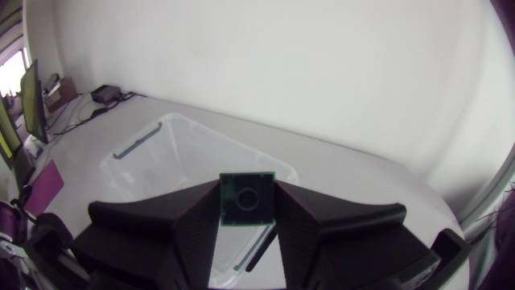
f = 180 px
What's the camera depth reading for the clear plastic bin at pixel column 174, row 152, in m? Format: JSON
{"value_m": 0.383}

